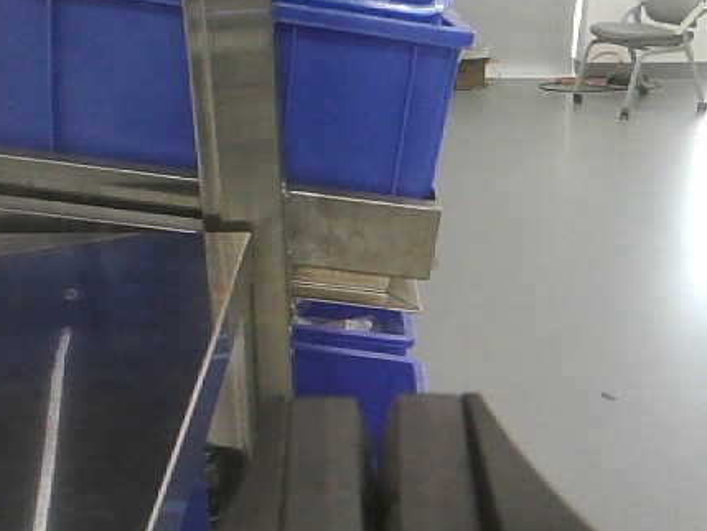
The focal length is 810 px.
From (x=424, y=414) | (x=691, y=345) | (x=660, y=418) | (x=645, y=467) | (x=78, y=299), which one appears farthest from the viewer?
(x=691, y=345)

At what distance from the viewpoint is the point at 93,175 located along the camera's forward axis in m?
0.667

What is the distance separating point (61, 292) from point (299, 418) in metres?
0.461

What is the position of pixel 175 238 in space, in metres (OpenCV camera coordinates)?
(-0.133, -0.020, 0.613)

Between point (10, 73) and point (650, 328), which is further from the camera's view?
point (650, 328)

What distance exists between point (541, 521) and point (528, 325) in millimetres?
2065

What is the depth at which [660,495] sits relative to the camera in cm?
150.7

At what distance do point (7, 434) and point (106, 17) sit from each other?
37.8 cm

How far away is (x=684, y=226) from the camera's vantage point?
8.880 feet

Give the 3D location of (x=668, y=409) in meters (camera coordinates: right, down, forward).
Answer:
(0.678, 0.311, 1.752)

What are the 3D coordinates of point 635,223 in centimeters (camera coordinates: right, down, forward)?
(95.8, -14.3, 273.4)

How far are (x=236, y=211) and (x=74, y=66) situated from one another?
179 millimetres

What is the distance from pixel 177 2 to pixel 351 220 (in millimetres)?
222

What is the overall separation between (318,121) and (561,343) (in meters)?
1.482

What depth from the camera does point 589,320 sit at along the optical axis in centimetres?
211.8

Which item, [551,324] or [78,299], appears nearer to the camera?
[78,299]

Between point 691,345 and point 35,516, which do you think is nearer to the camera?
point 35,516

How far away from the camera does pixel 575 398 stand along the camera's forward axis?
1.794m

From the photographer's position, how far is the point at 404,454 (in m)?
0.099

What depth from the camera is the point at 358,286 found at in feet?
2.405

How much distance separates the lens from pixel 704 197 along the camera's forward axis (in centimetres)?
297.1

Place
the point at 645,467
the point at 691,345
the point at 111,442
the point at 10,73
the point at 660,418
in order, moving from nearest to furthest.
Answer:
1. the point at 111,442
2. the point at 10,73
3. the point at 645,467
4. the point at 660,418
5. the point at 691,345

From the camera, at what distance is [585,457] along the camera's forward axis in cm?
161.1
